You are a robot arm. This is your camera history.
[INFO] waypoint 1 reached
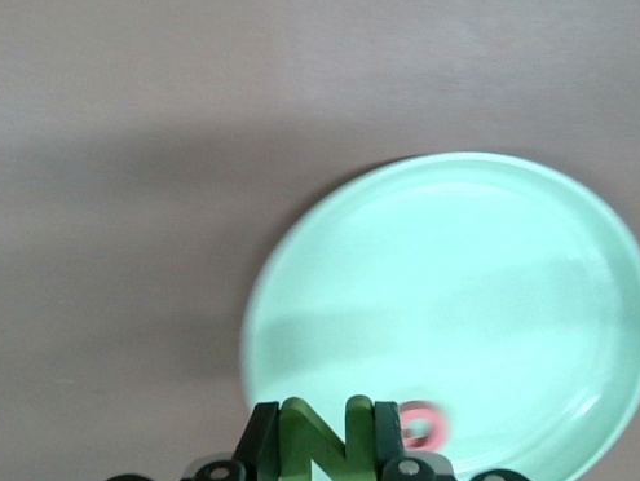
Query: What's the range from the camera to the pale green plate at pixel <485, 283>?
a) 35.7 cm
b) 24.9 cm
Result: b) 24.9 cm
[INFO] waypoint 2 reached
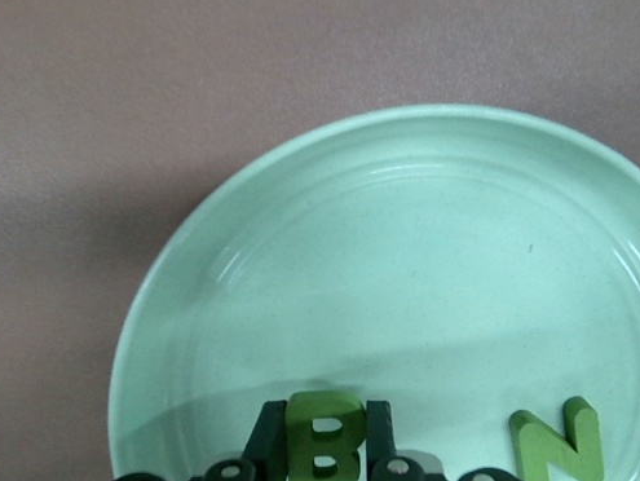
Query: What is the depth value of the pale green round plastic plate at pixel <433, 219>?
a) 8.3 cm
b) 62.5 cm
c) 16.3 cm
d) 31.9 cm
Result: c) 16.3 cm
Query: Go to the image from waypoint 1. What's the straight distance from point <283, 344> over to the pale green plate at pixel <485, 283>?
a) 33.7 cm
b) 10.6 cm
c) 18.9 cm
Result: b) 10.6 cm
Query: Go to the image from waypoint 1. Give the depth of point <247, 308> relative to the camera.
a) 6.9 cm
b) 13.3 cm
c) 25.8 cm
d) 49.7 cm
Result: c) 25.8 cm
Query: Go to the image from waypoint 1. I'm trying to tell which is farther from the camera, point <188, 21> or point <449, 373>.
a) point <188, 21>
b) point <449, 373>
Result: b) point <449, 373>
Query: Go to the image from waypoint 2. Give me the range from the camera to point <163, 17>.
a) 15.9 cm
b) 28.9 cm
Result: a) 15.9 cm
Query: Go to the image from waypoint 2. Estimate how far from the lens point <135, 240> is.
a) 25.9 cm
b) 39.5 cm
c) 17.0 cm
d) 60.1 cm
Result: c) 17.0 cm
